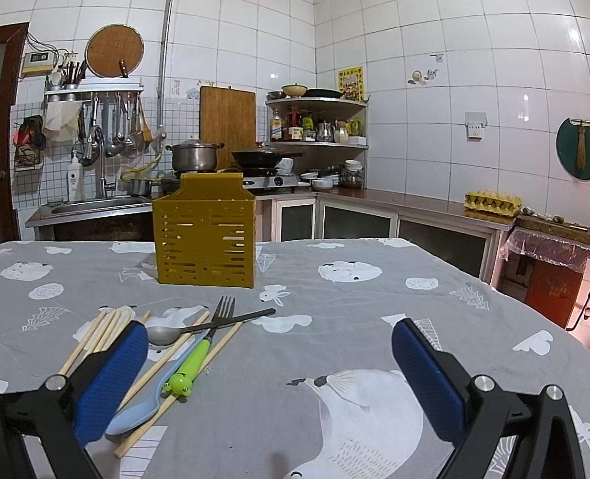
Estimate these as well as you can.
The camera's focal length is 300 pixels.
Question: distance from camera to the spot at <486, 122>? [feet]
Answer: 5

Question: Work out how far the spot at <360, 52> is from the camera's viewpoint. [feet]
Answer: 6

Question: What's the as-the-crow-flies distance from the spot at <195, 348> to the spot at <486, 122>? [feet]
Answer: 6

